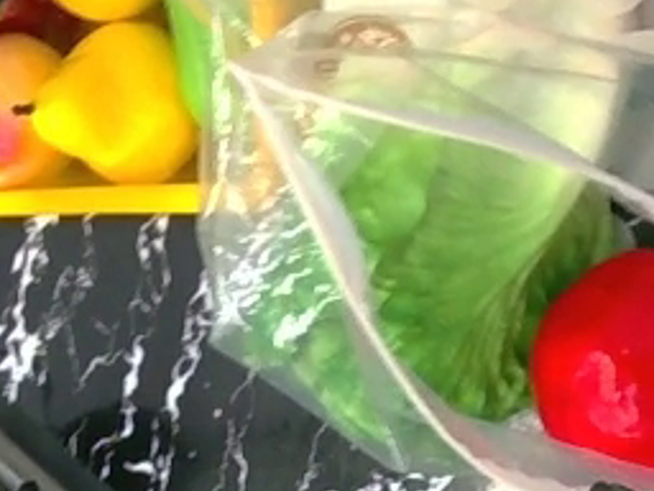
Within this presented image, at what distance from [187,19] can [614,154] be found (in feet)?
0.717

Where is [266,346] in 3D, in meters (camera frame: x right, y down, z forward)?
(-0.020, 0.034, 0.329)

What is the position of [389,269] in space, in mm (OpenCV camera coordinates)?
(19, 8, 312)

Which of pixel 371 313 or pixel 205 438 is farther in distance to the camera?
pixel 205 438

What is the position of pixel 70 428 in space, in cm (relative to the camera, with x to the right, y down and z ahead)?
(-15.0, 10.6, 57.1)

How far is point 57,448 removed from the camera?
578 mm

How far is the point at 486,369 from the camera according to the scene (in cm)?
33.4

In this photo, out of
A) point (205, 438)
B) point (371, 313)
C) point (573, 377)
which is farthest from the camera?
point (205, 438)

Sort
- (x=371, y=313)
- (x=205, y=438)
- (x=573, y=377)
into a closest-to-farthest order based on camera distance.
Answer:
(x=371, y=313), (x=573, y=377), (x=205, y=438)

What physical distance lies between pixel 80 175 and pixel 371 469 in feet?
0.662

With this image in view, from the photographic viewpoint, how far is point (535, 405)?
34.0 centimetres

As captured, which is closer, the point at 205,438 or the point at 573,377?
the point at 573,377

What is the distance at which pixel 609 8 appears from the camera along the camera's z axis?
1.015 ft

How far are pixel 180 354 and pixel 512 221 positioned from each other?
0.810 ft

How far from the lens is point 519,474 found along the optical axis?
0.253 metres

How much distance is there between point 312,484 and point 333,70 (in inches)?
10.39

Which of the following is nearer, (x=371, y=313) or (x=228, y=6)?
(x=371, y=313)

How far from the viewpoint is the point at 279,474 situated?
1.561ft

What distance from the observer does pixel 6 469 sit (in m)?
0.597

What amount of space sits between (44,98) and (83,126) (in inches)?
0.84

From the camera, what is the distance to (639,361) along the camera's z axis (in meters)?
0.300

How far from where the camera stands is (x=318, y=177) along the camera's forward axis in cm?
23.3

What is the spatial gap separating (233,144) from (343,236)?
3.64 inches
